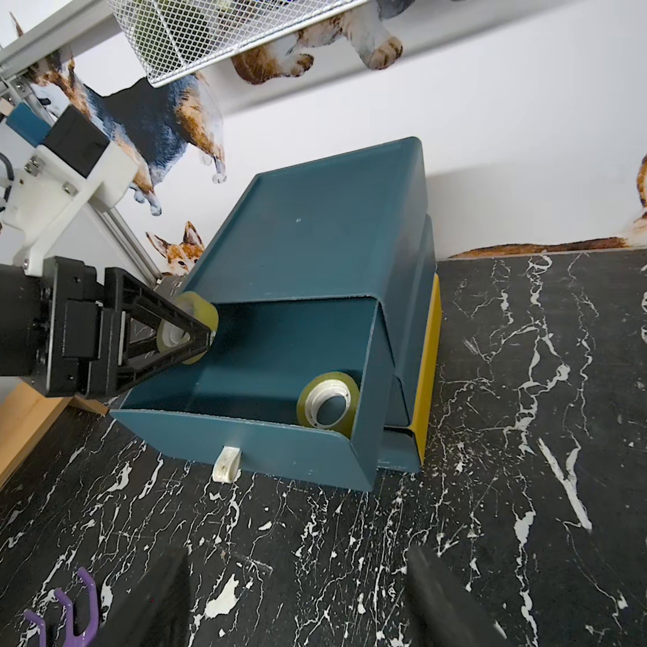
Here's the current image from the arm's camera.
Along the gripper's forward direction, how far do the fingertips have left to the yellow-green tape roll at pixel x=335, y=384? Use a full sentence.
In the gripper's forward direction, the gap from the tips to the yellow-green tape roll at pixel x=335, y=384 measures 7.0 inches.

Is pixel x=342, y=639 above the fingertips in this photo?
No.

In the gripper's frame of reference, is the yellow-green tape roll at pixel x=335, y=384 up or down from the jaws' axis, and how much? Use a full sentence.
For the arm to point straight at the yellow-green tape roll at pixel x=335, y=384, its up/down shift in gripper coordinates is 2.3 inches down.

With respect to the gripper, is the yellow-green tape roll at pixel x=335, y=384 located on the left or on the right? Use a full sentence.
Horizontally, the yellow-green tape roll at pixel x=335, y=384 is offset from the gripper to the right.

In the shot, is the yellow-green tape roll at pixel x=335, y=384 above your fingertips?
Yes.

